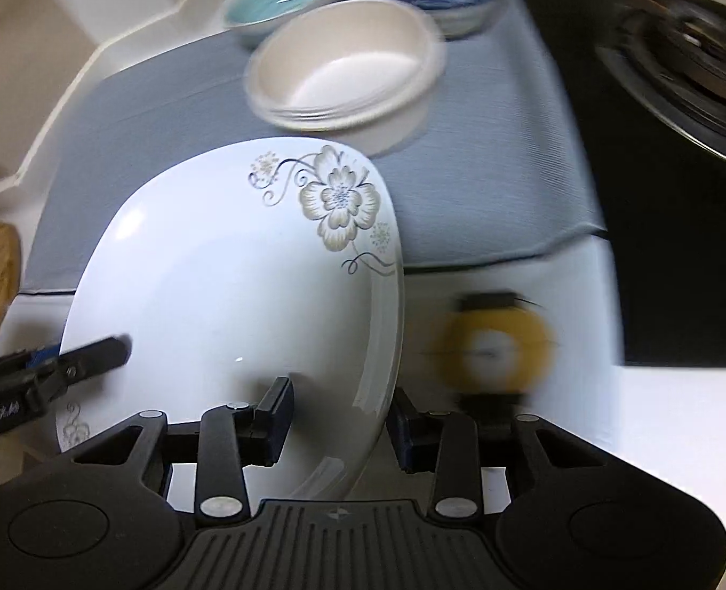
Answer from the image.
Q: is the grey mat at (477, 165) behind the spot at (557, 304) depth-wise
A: yes
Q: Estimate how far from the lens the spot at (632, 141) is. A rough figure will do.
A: 20 centimetres
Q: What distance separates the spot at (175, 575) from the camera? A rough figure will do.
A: 4 centimetres
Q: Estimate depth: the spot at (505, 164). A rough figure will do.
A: 21 centimetres
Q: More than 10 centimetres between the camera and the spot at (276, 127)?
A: yes
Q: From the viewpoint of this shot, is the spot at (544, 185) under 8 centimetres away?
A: no
